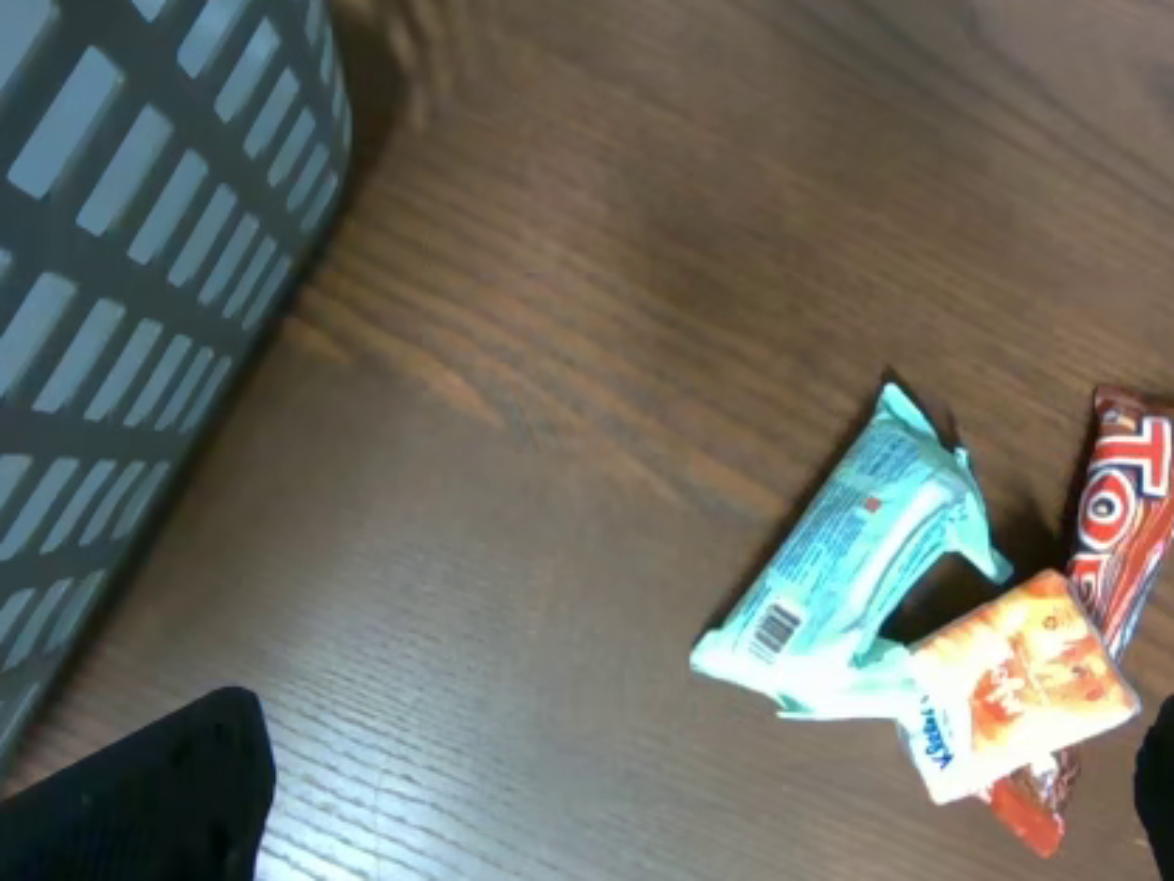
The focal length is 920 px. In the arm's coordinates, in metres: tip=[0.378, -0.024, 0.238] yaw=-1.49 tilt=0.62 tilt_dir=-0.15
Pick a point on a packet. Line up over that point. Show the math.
Packet: pixel (896, 513)
Spot straight below the gripper: (583, 606)
Gap right in the picture ≈ 0.104 m
Gap up in the picture ≈ 0.034 m
Picture right, in the arm's axes = (cos(yaw), sin(yaw)) = (cos(-1.49), sin(-1.49)) = (0.081, -0.997)
Picture up, in the arm's axes = (-sin(yaw), cos(yaw)) = (0.997, 0.081)
Move = gap right × picture right + gap up × picture up = 0.104 × (0.081, -0.997) + 0.034 × (0.997, 0.081) = (0.042, -0.101) m
Target = tip + move = (0.378, -0.024) + (0.042, -0.101) = (0.420, -0.125) m
Distance to move = √(0.042² + (-0.101)²) = 0.109 m
Already lined up (within 0.02 m)? 0.109 ≥ 0.02, so no
